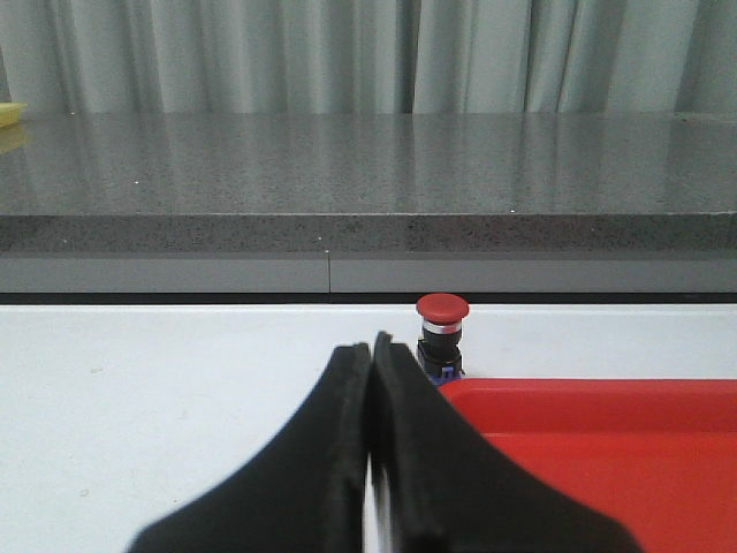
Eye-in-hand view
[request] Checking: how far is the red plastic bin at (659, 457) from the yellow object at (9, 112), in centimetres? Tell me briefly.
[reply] 104.9 cm
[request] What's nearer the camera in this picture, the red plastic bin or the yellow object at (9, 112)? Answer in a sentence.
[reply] The nearer one is the red plastic bin.
